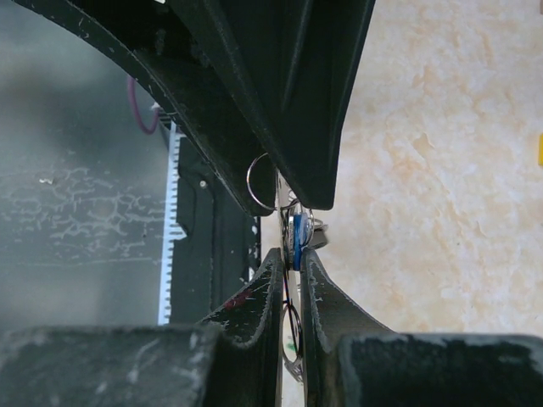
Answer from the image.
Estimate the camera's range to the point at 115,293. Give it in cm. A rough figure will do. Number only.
50
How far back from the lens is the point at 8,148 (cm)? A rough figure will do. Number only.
57
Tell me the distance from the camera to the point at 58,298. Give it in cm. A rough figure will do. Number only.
50
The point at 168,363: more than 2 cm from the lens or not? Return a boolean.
True
